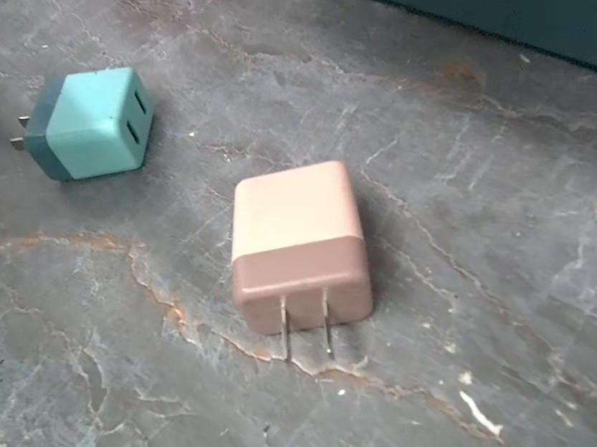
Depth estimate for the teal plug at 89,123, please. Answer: Around 199 mm
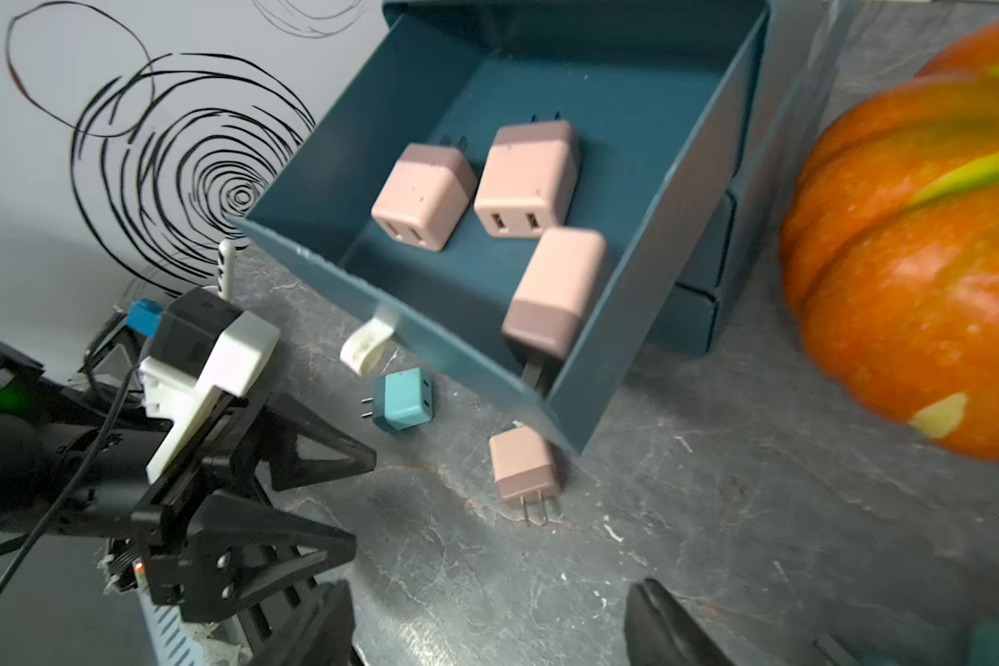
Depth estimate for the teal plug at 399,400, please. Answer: Around 353 mm
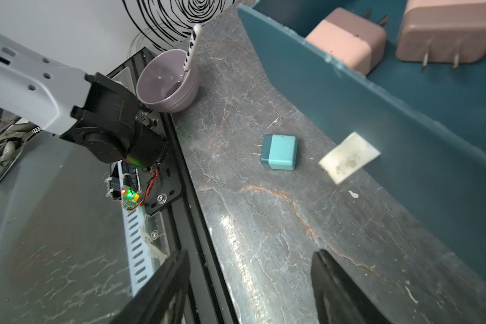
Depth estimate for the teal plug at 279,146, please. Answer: Around 278 mm
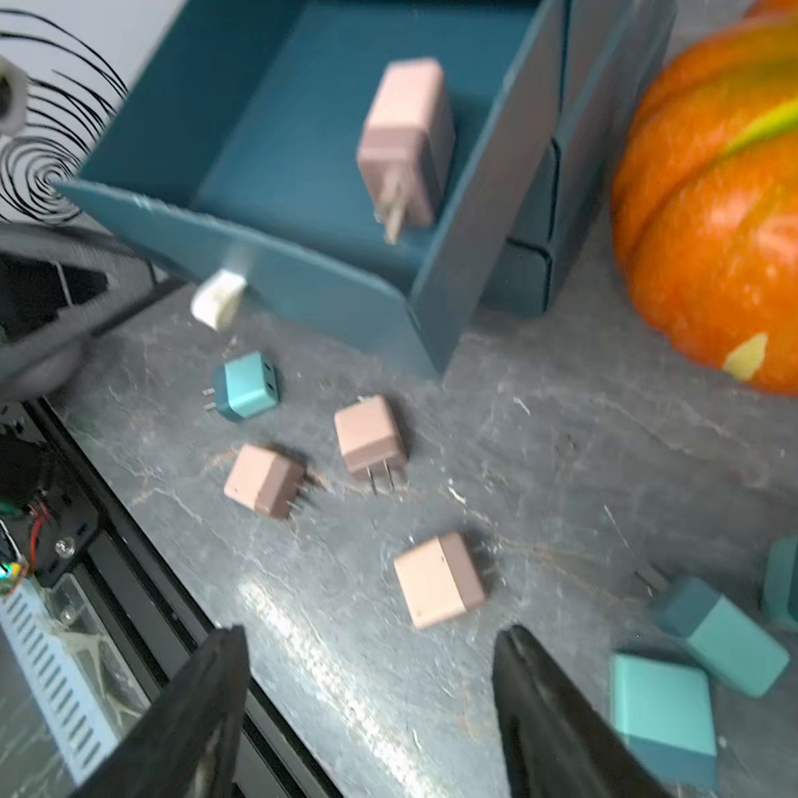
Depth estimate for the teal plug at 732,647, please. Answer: Around 207 mm
